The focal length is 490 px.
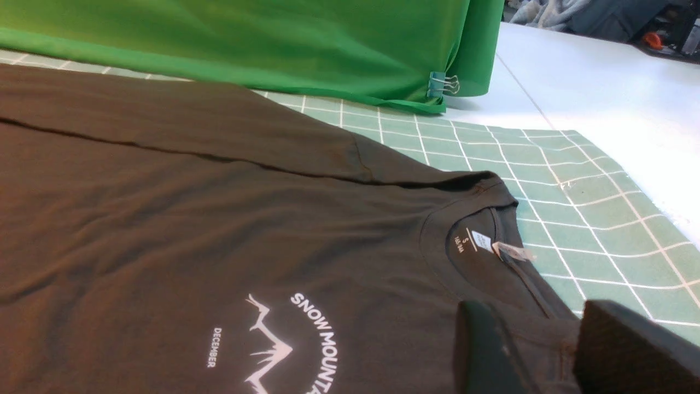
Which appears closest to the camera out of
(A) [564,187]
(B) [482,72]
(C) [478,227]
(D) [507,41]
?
(C) [478,227]

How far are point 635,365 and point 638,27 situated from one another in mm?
1354

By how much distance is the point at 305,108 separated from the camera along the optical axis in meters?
0.62

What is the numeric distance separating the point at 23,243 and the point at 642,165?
2.175 ft

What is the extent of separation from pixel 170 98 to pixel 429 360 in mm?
426

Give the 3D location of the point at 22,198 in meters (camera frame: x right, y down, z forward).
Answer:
(-0.257, -0.006, 0.379)

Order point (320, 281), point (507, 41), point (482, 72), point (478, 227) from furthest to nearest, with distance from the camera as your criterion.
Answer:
1. point (507, 41)
2. point (482, 72)
3. point (478, 227)
4. point (320, 281)

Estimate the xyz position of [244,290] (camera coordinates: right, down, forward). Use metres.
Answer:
(-0.079, 0.057, 0.338)

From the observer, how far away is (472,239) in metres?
0.42

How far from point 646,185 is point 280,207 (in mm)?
433

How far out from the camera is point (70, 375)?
265 millimetres

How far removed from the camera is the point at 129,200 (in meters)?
0.40

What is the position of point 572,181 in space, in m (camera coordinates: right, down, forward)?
(0.238, -0.028, 0.556)

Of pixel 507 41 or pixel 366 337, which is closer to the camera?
pixel 366 337

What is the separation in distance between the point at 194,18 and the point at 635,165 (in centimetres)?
58.5

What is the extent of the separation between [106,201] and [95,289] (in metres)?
0.10

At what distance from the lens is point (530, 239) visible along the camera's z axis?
1.498 feet

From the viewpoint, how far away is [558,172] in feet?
1.88

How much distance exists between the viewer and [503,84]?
83.5 cm

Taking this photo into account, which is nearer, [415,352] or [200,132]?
[415,352]

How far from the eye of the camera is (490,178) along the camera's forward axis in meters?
0.51

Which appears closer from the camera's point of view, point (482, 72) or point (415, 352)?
point (415, 352)

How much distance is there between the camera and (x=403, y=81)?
658 mm
